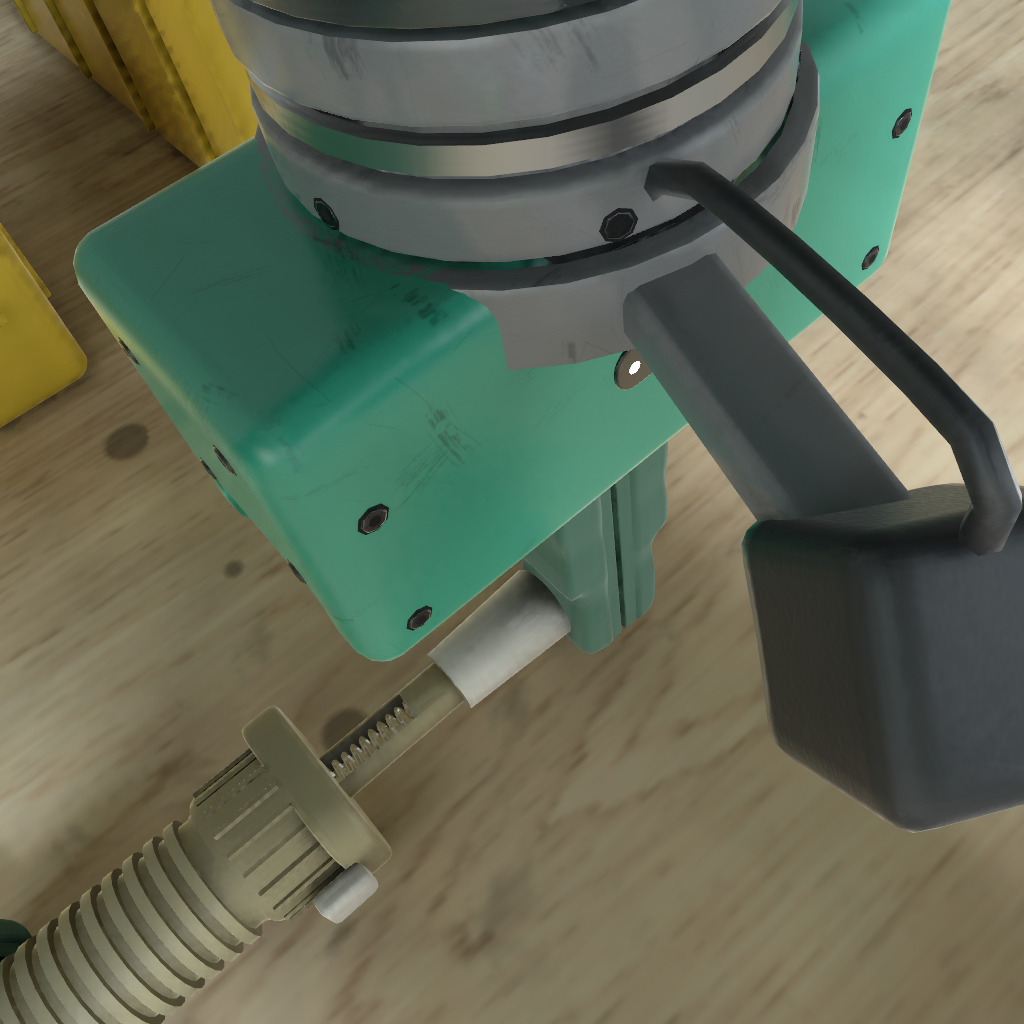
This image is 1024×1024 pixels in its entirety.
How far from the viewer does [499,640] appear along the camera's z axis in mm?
199

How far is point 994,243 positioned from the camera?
279 millimetres

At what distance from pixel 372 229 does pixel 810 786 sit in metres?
0.153

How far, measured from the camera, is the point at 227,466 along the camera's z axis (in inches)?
3.99

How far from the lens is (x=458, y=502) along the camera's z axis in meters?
0.116

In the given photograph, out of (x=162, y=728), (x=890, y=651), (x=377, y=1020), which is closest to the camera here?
(x=890, y=651)

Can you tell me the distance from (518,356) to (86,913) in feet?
0.459

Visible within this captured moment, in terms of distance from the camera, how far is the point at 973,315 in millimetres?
264

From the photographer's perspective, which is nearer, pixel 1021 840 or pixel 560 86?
pixel 560 86

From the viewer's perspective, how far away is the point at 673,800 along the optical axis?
7.84 inches

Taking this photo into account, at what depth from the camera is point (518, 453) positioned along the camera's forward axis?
0.387 feet

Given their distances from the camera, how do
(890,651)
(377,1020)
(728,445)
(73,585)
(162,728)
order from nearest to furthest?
(890,651), (728,445), (377,1020), (162,728), (73,585)

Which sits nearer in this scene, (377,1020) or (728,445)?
(728,445)

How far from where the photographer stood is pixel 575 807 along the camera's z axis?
201 mm

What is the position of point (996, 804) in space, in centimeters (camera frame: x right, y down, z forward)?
(3.7, 2.2, 7.2)

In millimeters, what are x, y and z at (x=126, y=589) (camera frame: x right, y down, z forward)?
(-103, 21, 249)

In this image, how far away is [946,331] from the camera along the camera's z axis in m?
0.262

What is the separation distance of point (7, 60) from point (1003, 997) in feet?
1.647

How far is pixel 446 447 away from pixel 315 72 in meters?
0.041

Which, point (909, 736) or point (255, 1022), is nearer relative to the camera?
point (909, 736)

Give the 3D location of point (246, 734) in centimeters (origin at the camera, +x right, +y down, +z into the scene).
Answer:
(-5.3, 4.5, 18.7)

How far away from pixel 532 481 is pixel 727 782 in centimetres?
10.7

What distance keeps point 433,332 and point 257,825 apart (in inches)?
4.66
